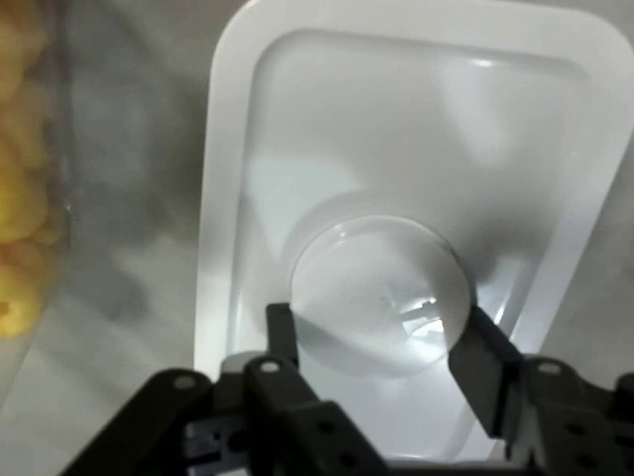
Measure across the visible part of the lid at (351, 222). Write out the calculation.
Actual size ≈ 10.5 cm
Opposite edges: (202, 212), (586, 239)
Size in the image = √((586 − 202)² + (239 − 212)²) = 385 px
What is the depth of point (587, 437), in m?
0.094
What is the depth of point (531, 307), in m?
0.161
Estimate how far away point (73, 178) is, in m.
0.235
